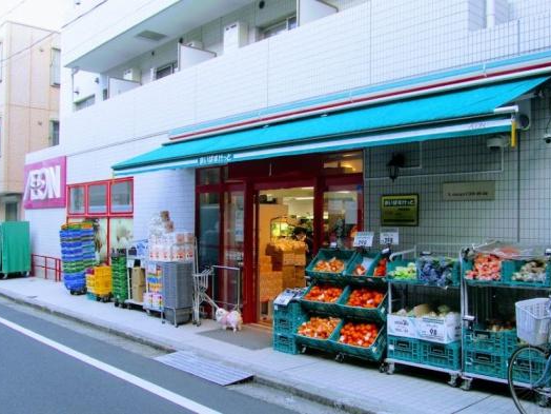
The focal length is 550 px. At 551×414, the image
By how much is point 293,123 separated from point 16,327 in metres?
6.70

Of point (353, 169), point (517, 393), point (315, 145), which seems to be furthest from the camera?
point (353, 169)

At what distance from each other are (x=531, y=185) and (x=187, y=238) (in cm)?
654

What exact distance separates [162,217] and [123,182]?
372cm

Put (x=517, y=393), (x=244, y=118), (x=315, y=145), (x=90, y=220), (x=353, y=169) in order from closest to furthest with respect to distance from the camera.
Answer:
1. (x=517, y=393)
2. (x=315, y=145)
3. (x=353, y=169)
4. (x=244, y=118)
5. (x=90, y=220)

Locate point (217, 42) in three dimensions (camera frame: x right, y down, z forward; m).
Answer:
(-1.41, -3.96, 13.24)

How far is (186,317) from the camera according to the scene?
34.6ft

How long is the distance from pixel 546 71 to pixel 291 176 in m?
4.52

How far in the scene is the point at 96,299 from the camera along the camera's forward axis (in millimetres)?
13710

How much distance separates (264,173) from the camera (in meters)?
9.81

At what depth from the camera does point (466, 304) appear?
248 inches

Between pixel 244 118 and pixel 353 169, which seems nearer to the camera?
pixel 353 169

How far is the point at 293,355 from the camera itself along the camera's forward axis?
7.92 m

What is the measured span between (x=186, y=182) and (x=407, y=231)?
232 inches

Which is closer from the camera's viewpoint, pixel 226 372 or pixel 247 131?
pixel 226 372

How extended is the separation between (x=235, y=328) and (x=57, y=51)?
69.9ft

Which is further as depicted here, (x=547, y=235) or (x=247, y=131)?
(x=247, y=131)

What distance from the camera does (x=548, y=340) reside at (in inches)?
198

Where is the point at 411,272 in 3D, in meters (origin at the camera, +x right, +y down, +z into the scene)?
(1.69, 0.81, 6.76)

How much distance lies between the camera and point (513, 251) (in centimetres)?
610

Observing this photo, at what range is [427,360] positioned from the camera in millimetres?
6519

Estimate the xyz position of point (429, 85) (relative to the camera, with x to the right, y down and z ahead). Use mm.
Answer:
(2052, -1611, 7228)

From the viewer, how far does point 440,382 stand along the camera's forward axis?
21.3 ft
